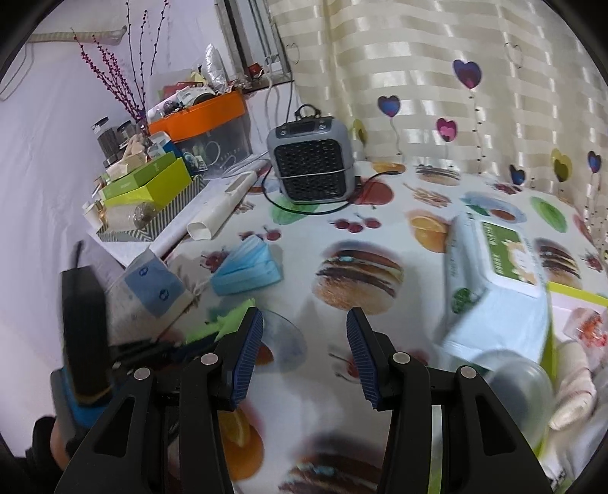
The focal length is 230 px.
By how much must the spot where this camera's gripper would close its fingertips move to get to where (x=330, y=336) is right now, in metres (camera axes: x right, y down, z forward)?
(0.024, 0.038, 0.074)

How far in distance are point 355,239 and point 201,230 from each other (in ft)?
0.778

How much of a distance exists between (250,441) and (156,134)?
2.349 feet

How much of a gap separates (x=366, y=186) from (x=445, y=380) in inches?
14.37

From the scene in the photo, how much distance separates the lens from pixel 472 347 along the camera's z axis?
0.131 meters

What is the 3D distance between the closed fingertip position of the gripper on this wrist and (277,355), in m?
0.092

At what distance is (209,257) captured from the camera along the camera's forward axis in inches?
12.82

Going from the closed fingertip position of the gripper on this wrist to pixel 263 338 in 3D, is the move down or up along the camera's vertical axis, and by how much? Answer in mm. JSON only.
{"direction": "down", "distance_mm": 44}

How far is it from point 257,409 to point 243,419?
0.054ft

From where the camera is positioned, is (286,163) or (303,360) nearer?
(303,360)

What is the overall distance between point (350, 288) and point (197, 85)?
25.59 inches

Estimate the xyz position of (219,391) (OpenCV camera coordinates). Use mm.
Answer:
(-28, 46, 65)

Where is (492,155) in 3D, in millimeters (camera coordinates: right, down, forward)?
(407, -213, 343)

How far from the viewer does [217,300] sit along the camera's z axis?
26.3 cm

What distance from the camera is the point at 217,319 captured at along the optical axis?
23.8 cm

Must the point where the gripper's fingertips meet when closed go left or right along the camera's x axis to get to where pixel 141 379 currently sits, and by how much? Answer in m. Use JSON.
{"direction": "left", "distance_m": 0.058}

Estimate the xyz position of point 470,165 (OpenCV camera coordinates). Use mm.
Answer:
(360, -193, 380)

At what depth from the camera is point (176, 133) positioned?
1.598 ft

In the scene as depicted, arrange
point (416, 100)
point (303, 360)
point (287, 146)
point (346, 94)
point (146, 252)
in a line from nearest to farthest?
point (303, 360), point (146, 252), point (287, 146), point (416, 100), point (346, 94)

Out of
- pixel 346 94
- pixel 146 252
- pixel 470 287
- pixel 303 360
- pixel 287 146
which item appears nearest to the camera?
pixel 470 287

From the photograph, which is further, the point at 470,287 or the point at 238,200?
the point at 238,200

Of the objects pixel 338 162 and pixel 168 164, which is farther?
pixel 168 164

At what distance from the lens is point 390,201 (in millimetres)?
337

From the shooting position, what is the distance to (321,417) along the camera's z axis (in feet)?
0.496

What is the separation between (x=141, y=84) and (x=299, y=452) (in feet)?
3.325

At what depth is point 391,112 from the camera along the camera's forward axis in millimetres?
373

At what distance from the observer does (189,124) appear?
457 millimetres
